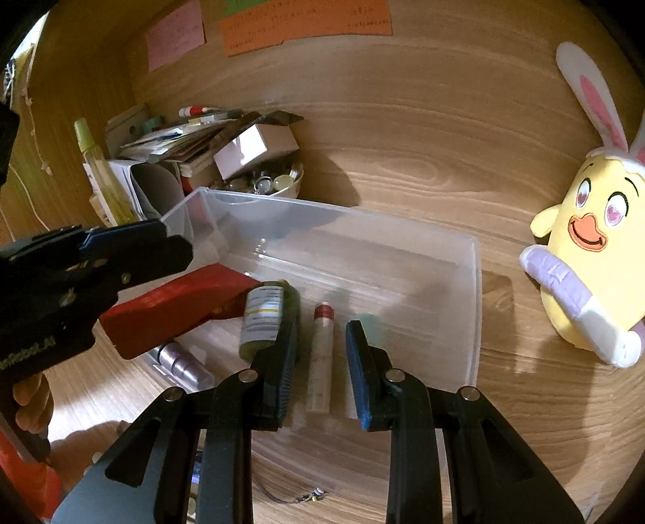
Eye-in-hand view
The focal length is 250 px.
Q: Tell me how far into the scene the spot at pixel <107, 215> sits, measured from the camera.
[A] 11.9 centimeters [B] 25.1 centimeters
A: B
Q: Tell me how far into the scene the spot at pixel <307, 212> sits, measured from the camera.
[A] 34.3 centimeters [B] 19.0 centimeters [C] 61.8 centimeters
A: B
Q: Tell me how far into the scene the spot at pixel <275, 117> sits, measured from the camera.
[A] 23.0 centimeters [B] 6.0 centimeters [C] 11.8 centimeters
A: A
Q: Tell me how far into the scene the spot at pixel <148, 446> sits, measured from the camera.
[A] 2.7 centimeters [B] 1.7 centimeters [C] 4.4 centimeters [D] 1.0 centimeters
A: C
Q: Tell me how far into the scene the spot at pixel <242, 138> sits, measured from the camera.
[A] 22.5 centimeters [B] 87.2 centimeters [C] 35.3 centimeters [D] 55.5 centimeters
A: A
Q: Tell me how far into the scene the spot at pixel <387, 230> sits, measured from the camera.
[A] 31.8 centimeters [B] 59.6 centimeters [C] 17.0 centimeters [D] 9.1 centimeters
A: C
